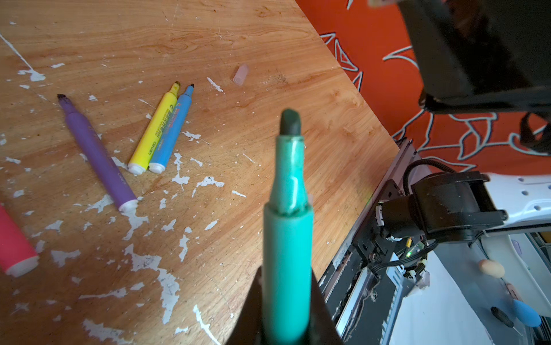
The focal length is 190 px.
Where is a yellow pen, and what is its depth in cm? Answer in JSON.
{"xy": [148, 144], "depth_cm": 20.0}
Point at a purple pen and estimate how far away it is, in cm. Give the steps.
Position in the image: (113, 181)
Endpoints: (59, 94), (131, 210)
Size in the image = √((131 - 59)² + (210 - 94)²) = 137 px
Physical size ≈ 12.3 cm
Depth = focal length × physical size / size in the image = 190 × 12.3 / 137 = 17.1 cm
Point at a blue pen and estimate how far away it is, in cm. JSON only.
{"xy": [163, 151], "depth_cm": 20.4}
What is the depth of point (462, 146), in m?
0.50
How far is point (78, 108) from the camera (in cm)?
19.2
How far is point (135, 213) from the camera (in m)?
0.18
